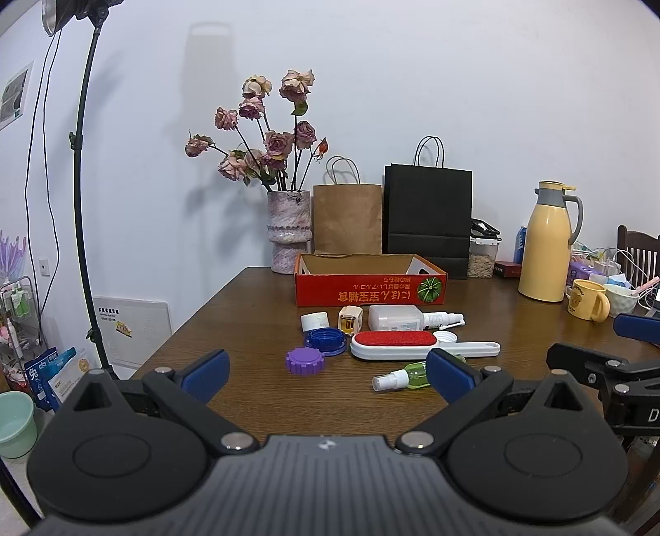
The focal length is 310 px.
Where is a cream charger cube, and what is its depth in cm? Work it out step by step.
Position in the image: (350, 320)
Endpoints: (349, 335), (351, 305)
Apparent span = √((351 − 349)² + (335 − 305)²) = 30 px
Physical span ≈ 5.1 cm
Depth = focal length × physical span / apparent span = 310 × 5.1 / 30 = 52.7 cm
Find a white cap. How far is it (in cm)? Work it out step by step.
Position in the image: (314, 320)
Endpoints: (301, 324), (327, 318)
Apparent span = √((327 − 301)² + (324 − 318)²) = 27 px
Physical span ≈ 4.3 cm
Depth = focal length × physical span / apparent span = 310 × 4.3 / 27 = 49.4 cm
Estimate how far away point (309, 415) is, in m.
0.313
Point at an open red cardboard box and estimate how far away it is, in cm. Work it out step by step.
Position in the image: (363, 289)
Endpoints: (293, 280), (447, 280)
Apparent span = 447 − 293 = 154 px
Physical span ≈ 33.0 cm
Depth = focal length × physical span / apparent span = 310 × 33.0 / 154 = 66.4 cm
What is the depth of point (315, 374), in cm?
39.3
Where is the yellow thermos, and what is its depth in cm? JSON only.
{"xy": [547, 243], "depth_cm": 63.0}
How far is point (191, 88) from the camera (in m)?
0.849
